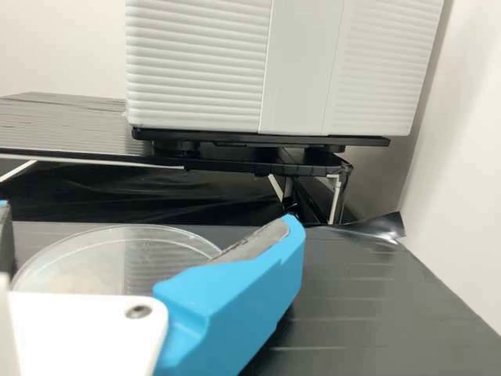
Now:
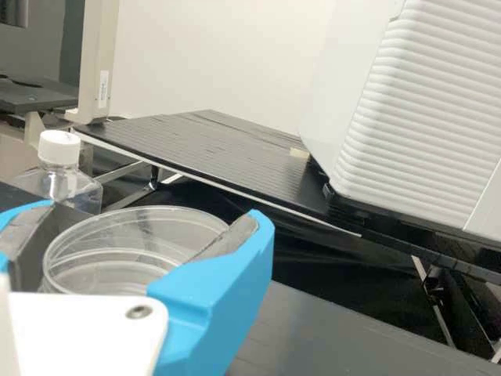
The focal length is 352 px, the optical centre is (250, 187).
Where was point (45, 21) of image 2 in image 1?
out of view
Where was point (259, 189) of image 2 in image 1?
[65, 149]
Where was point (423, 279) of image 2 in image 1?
[281, 200]
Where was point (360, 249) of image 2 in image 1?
[225, 192]
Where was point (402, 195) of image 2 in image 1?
[193, 111]
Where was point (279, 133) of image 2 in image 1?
[120, 101]
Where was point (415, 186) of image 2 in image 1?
[202, 100]
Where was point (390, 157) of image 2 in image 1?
[167, 74]
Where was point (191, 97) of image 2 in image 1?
[11, 84]
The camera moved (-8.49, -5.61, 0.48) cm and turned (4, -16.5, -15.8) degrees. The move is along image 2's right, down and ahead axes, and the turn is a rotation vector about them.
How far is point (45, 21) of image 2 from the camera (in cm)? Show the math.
Same point in image 1: out of view, so can't triangulate
Depth: about 117.0 cm
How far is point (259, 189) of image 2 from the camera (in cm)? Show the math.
Same point in image 1: (65, 149)
Lens distortion: small
With the camera's turn undone = (65, 149) rotated by (-4, 16.5, 15.8) degrees = (192, 145)
Shift in x = 192 - 259 = -67 px
Pixels from centre = 192 - 250 = -58 px
Depth = (focal length * move right - pixels from centre * move ahead) / shift = (352 * (-8.49) - (-58) * 0.48) / (-67) = (-2988.48 - (-27.84)) / (-67) = -2960.64 / (-67) = 44.2 cm
